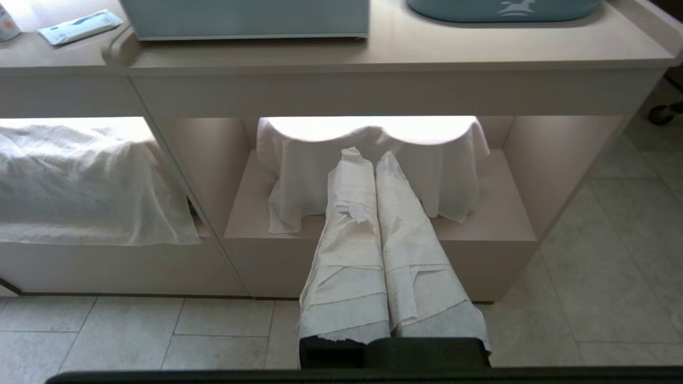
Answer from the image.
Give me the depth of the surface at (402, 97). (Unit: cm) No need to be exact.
56 centimetres, roughly.
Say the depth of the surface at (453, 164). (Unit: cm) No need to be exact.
The surface at (453, 164) sits about 80 centimetres away.
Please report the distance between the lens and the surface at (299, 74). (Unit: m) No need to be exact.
Close to 0.54 metres.
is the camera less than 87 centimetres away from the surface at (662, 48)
Yes.
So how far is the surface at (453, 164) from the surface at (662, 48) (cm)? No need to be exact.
39 centimetres
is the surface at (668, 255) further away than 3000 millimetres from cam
No.
